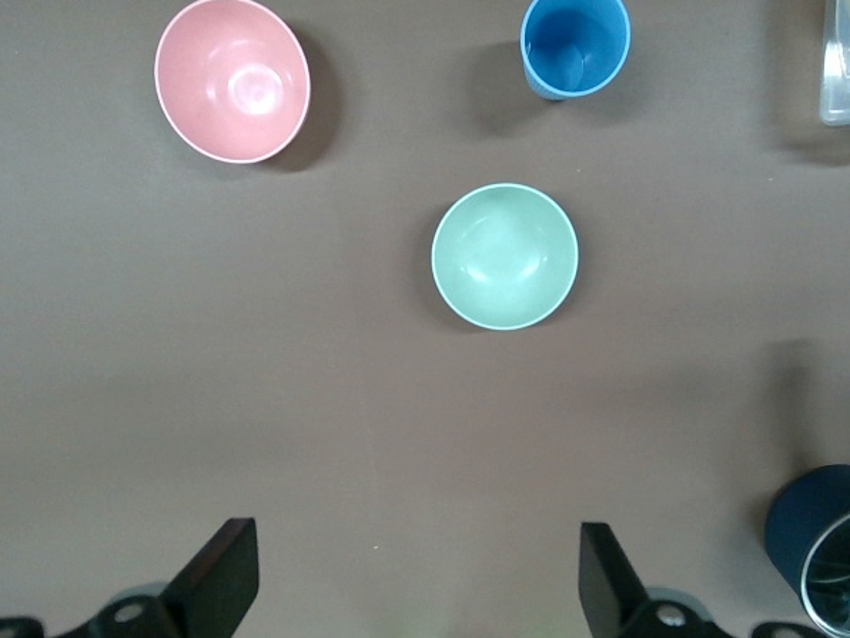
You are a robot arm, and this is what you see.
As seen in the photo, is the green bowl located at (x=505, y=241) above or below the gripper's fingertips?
Above.
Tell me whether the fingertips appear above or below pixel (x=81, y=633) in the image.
Above.
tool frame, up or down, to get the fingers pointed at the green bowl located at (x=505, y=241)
Up.
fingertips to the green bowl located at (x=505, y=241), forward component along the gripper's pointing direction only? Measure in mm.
Approx. 406 mm.
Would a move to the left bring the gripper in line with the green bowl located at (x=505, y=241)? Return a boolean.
False
